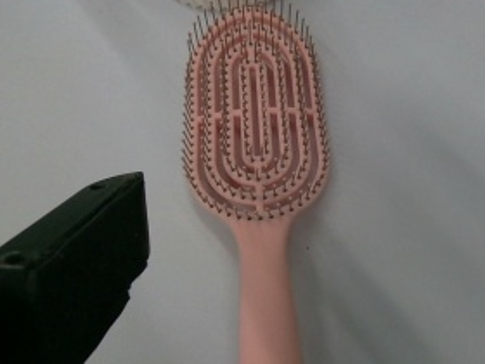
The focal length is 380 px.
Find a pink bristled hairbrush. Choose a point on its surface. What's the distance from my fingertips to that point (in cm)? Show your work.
Where the fingertips would meet: pixel (321, 177), depth ≈ 11.2 cm
Pink bristled hairbrush: pixel (255, 144), depth ≈ 18.8 cm
Forward = object depth - fingertip depth = 18.8 - 11.2 = 7.6 cm
Right of the fingertips ≈ -2.7 cm
Down from the fingertips ≈ -1.2 cm
Distance = √(forward² + right² + down²) = √(7.6² + (-2.7)² + (-1.2)²) = 8.2 cm
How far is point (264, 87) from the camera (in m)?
0.198
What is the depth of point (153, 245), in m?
0.179
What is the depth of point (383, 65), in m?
0.218
